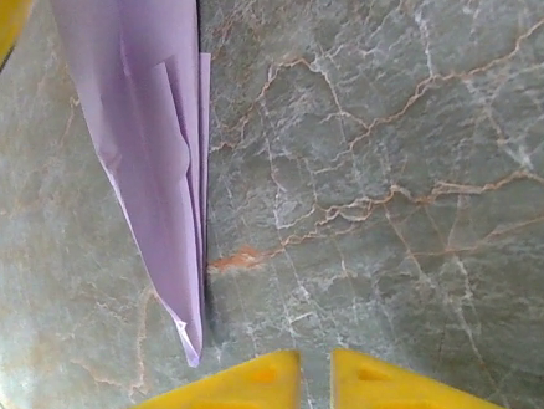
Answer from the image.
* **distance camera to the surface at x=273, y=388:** 8cm
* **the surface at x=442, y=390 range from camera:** 7cm
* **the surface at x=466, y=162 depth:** 8cm
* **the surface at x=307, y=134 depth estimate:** 11cm
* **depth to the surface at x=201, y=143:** 15cm
